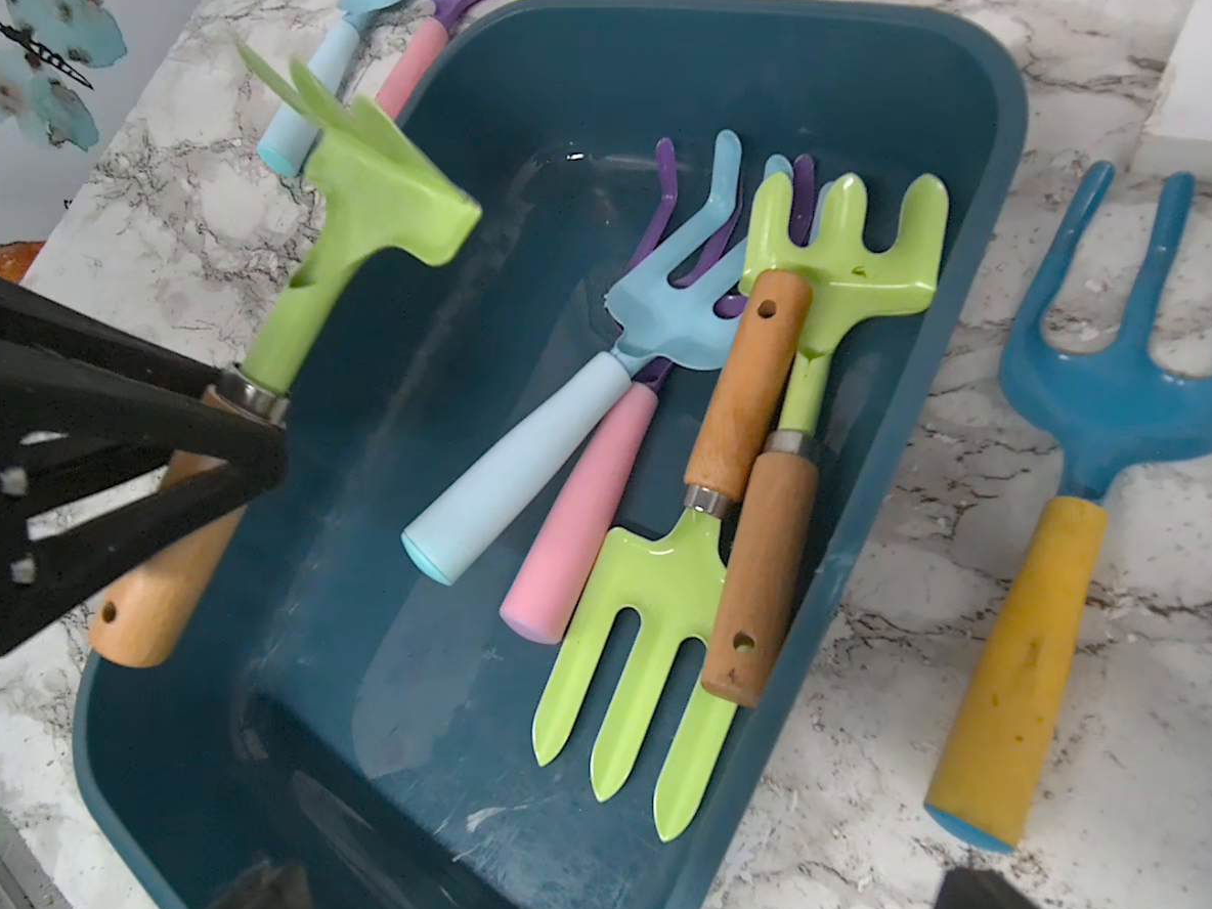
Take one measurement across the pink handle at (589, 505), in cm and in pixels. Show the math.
True size ≈ 10.1 cm
Edges: (524, 637), (648, 387)
Size in pixels = sqrt((648 - 524)^2 + (637 - 387)^2) = 279 px
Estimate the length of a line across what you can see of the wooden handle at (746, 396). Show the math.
True size ≈ 7.8 cm
Edges: (713, 490), (791, 273)
Size in pixels = sqrt((791 - 713)^2 + (490 - 273)^2) = 231 px
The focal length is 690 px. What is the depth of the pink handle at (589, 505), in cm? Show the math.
Depth = focal length * true size / size in pixels = 690 * 10.1 / 279 = 25.0 cm
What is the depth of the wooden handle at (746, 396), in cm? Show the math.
Depth = focal length * true size / size in pixels = 690 * 7.8 / 231 = 23.3 cm
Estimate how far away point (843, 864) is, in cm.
21.9
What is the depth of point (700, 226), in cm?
28.6
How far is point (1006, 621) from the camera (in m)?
0.208
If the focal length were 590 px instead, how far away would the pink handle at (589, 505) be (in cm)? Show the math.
Depth = focal length * true size / size in pixels = 590 * 10.1 / 279 = 21.4 cm
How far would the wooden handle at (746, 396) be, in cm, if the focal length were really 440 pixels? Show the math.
Depth = focal length * true size / size in pixels = 440 * 7.8 / 231 = 14.9 cm
